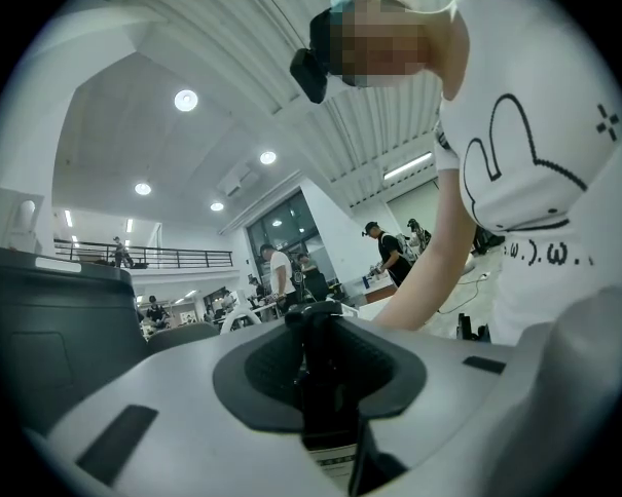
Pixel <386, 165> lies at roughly 2.92 metres from the camera.
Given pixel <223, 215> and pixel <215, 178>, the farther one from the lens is pixel <223, 215>.
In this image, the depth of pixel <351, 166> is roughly 2.79 metres.
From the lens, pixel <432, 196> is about 3.82 metres away.
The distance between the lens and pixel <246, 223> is 6.62 metres.
